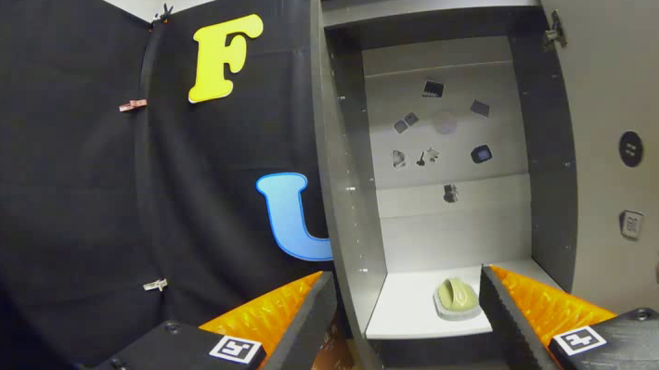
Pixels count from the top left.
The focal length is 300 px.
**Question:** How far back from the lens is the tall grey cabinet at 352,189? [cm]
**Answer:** 50.0

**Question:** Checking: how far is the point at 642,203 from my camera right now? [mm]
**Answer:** 167

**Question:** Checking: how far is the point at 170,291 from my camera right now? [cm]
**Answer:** 96.9

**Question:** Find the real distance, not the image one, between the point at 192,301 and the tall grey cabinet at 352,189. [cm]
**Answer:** 89.0

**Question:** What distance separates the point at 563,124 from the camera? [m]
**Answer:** 0.332

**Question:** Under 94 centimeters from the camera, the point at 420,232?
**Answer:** Yes.

